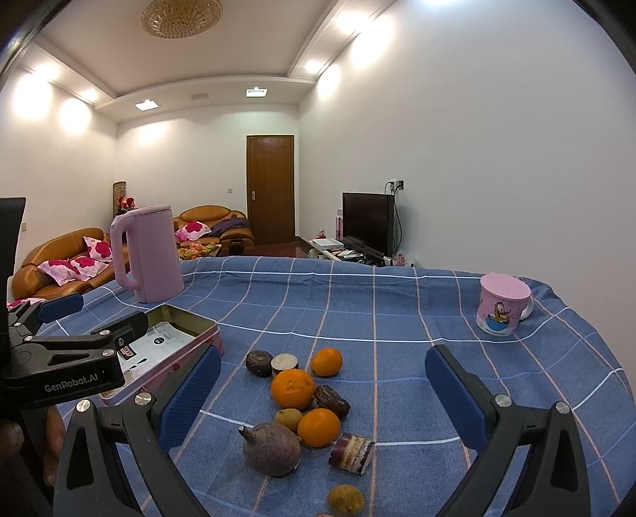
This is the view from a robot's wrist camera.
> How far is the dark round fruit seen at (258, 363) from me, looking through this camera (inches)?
10.8 inches
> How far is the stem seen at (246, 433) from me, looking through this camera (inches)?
5.7 inches
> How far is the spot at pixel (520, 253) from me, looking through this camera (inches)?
32.7 inches
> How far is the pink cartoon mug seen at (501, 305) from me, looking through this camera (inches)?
12.5 inches
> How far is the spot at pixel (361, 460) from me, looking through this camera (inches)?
5.6 inches
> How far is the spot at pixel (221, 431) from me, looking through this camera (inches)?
7.4 inches
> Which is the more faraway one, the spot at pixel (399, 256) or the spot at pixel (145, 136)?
The spot at pixel (145, 136)
